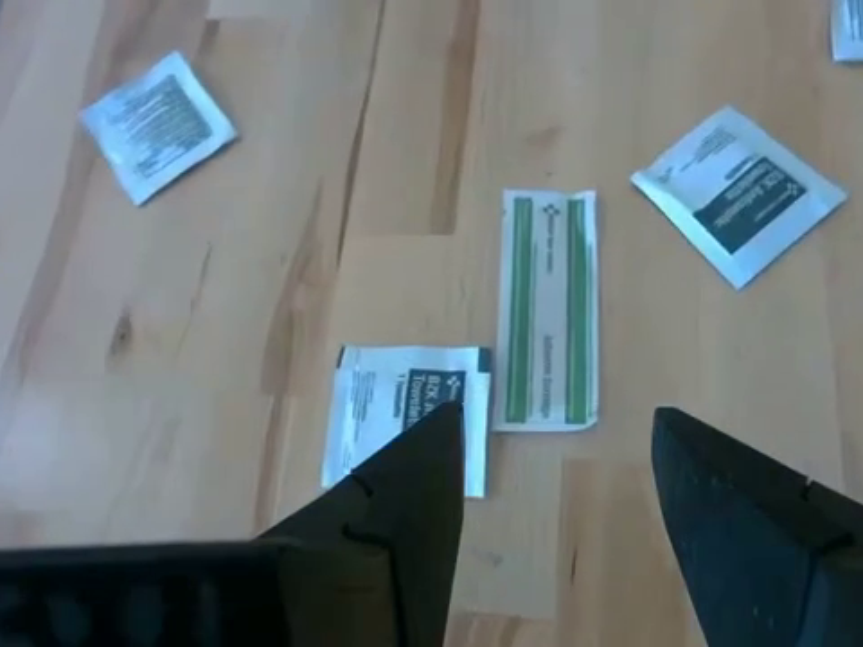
In standard image pixel coordinates, would the check x(the white packet seen at (745, 198)) < x(the green-and-white strip seen at (549, 293)) pass?
No.
If the white packet seen at (745, 198) were moved to the opposite side of the gripper, would it then be to the left of the gripper from the camera's view?
Yes.
